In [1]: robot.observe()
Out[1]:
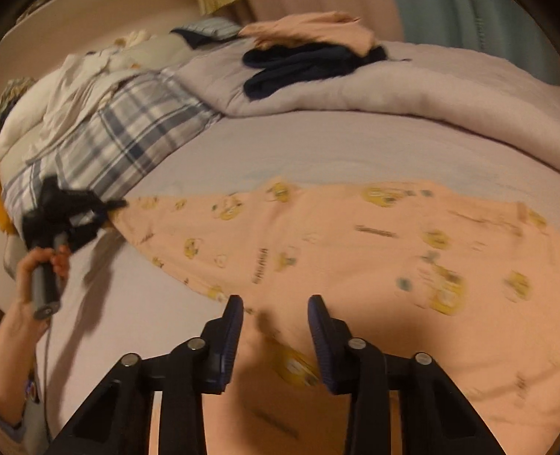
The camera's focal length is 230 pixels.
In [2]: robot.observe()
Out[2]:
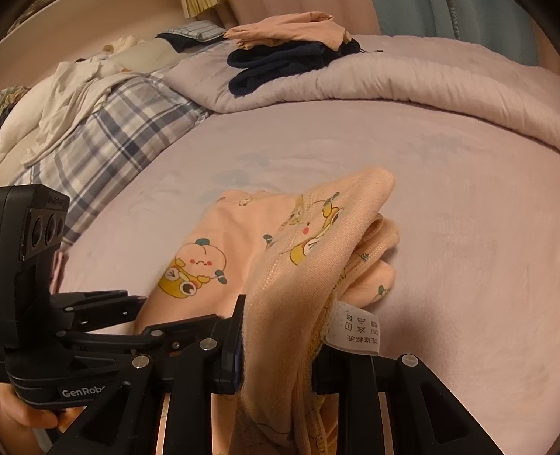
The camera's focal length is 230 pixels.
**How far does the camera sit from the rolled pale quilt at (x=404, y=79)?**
About 29.6 centimetres.

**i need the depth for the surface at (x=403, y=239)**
Maybe 16.4 centimetres.

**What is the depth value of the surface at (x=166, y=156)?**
I'd estimate 50.0 centimetres.

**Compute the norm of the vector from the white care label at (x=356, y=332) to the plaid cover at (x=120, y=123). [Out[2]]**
67.9 centimetres

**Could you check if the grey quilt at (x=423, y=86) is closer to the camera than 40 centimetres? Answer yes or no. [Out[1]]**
yes

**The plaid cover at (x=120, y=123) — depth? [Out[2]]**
Roughly 45.5 centimetres.

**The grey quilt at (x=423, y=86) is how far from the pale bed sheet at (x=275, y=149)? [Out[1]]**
I get 25.0 centimetres.

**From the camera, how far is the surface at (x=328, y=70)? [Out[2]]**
It's 38.4 centimetres away.

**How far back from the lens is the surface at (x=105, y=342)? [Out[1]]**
That's 16.1 centimetres.

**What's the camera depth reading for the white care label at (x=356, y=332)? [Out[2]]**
The depth is 7.3 centimetres.

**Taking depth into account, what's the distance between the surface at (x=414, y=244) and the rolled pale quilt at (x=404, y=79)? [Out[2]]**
33.5 centimetres or so.

